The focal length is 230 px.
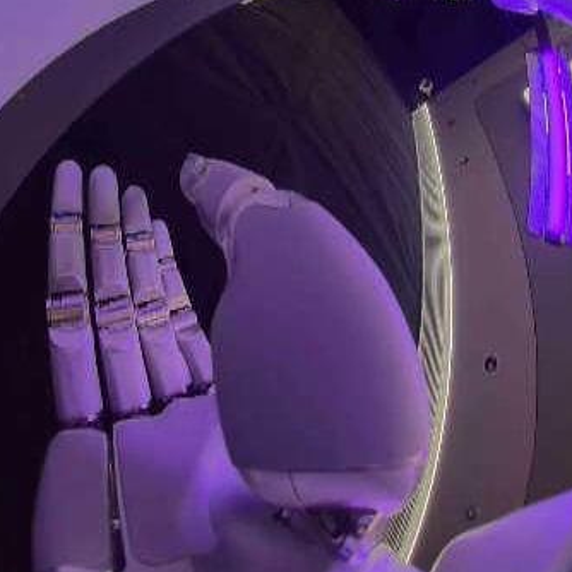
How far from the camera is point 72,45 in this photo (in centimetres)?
9.2

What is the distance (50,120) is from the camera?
0.393 feet

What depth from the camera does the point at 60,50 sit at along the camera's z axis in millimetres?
83

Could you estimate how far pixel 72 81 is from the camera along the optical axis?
4.75 inches

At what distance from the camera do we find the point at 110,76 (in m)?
0.175

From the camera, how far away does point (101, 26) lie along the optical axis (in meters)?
0.110

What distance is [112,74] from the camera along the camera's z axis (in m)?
0.177

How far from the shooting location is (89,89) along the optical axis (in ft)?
0.507
